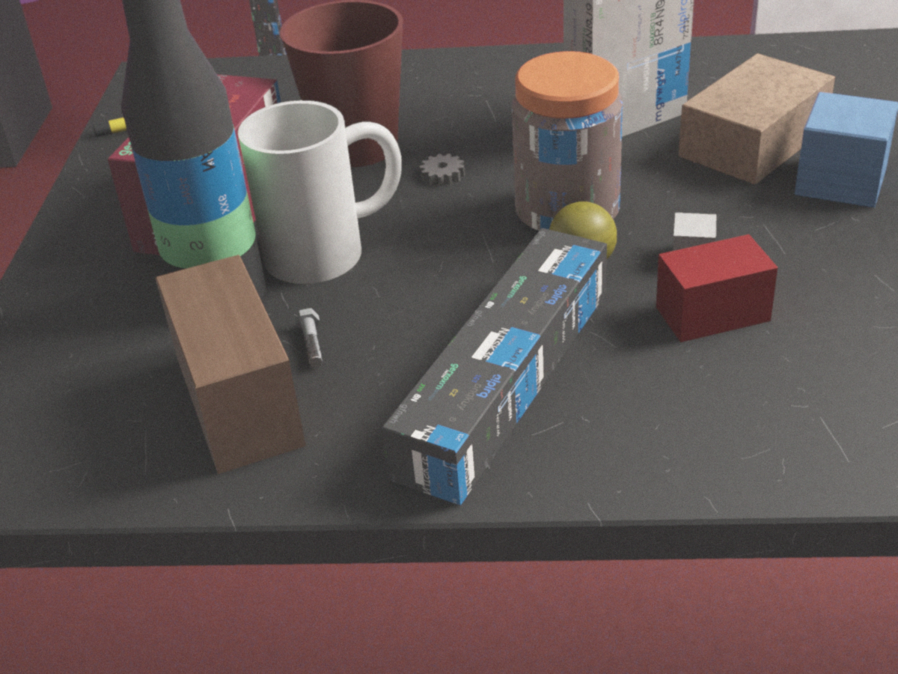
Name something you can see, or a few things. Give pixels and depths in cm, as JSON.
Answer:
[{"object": "cup", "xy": [352, 72], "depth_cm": 82.0}, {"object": "box", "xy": [750, 117], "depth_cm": 81.2}]

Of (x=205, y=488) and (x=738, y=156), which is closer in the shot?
(x=205, y=488)

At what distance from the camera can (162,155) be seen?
2.205 feet

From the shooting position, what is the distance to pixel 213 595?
5.454 ft

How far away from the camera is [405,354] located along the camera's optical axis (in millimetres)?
708

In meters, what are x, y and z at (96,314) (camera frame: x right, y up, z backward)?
(-0.224, 0.014, -0.759)

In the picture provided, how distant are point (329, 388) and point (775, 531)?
0.259 metres

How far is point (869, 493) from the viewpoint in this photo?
59.9 centimetres

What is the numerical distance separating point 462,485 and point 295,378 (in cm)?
14.2

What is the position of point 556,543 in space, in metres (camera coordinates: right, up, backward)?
(0.055, -0.105, -0.606)

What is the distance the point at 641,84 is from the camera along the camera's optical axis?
86.8cm

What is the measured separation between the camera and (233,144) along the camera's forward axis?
27.38 inches

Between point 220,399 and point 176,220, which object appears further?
point 176,220

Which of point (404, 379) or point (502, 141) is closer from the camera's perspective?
point (404, 379)

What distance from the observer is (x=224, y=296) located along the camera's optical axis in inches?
25.93

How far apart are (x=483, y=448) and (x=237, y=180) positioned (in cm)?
22.5

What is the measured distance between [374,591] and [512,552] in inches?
42.25

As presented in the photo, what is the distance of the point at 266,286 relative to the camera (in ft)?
2.528
